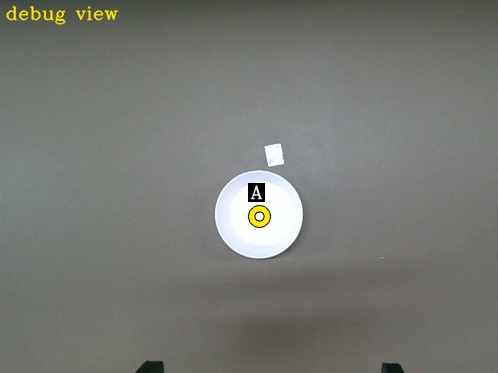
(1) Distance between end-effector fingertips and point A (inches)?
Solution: 15.4in away.
